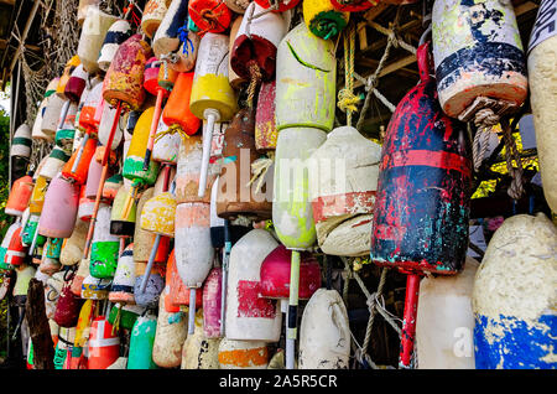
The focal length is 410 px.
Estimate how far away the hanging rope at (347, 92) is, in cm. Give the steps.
Opposite edges: (354, 27), (346, 125)
Real size ≈ 22.6 cm
Size in pixels = sqrt((354 - 346)^2 + (125 - 27)^2) = 98 px
Distance from the camera = focal length * real size / size in pixels = 410 * 22.6 / 98 = 94.6 cm
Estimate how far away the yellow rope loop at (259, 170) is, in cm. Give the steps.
Opposite edges: (268, 152), (266, 191)
Real size ≈ 9.6 cm
Size in pixels = sqrt((268 - 266)^2 + (191 - 152)^2) = 39 px
Distance from the camera = focal length * real size / size in pixels = 410 * 9.6 / 39 = 100.9 cm
